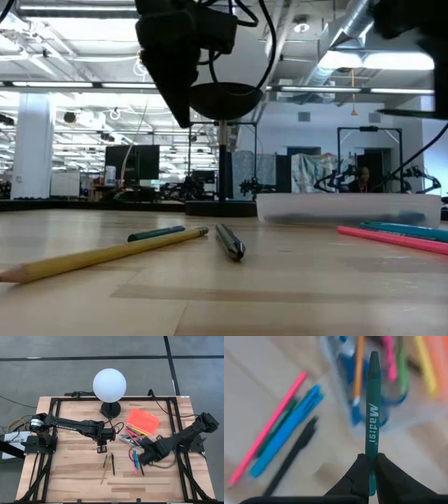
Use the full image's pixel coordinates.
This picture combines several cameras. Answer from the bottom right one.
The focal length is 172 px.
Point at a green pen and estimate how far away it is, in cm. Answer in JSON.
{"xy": [371, 409], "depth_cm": 9.2}
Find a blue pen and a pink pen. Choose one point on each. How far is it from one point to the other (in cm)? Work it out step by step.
Blue pen: at (287, 431), depth: about 20.4 cm
Pink pen: at (268, 426), depth: about 20.5 cm
Offset in the image plane: about 2.4 cm
Depth offset = 20.5 - 20.4 = 0.1 cm
Total distance = sqrt(offset in the image plane^2 + depth offset^2) = sqrt(2.4^2 + 0.1^2) = 2.4 cm
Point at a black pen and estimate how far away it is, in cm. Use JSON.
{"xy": [292, 459], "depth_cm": 21.3}
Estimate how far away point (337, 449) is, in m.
0.226
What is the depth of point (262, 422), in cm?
20.8
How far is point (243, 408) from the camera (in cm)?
20.3
